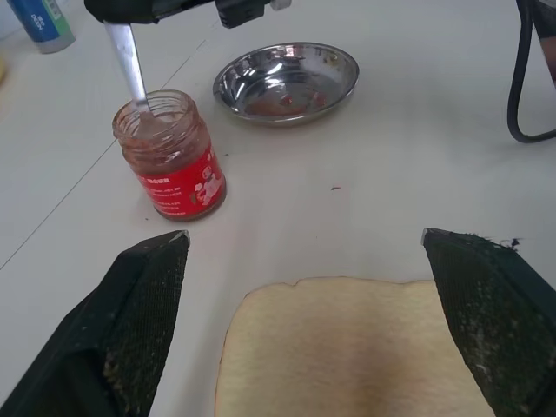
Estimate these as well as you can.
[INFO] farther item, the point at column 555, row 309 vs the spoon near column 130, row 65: spoon near column 130, row 65
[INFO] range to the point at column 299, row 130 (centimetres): 31.0
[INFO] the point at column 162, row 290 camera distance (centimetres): 8.0
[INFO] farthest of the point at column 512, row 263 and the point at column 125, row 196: point at column 125, row 196
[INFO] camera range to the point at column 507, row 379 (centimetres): 6.6
